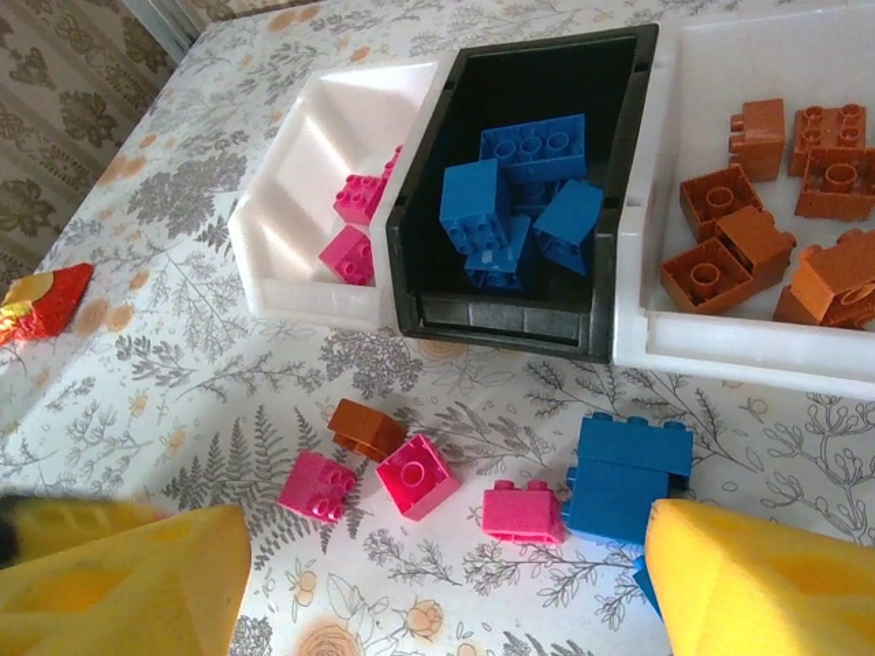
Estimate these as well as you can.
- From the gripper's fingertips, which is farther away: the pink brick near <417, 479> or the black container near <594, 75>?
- The black container.
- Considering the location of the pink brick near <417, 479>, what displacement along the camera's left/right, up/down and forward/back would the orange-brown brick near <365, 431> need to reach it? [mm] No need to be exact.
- Right 29 mm; down 22 mm; back 12 mm.
